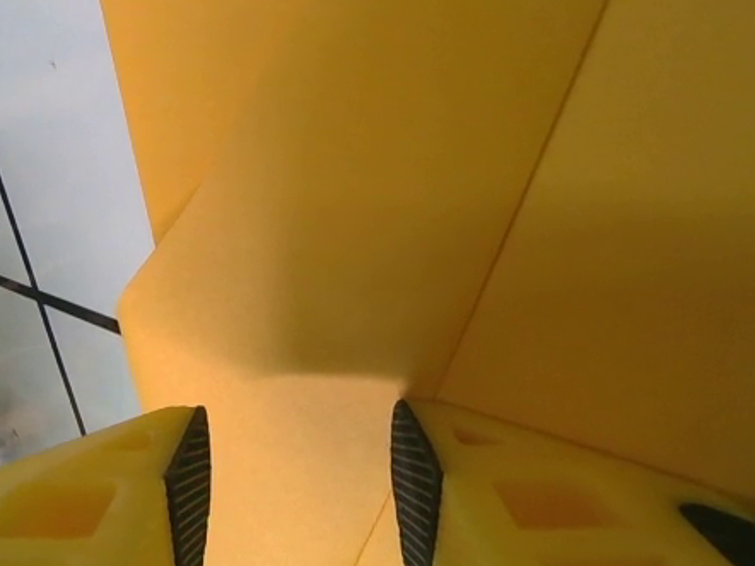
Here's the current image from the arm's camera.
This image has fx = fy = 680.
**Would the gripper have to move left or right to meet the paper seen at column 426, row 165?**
right

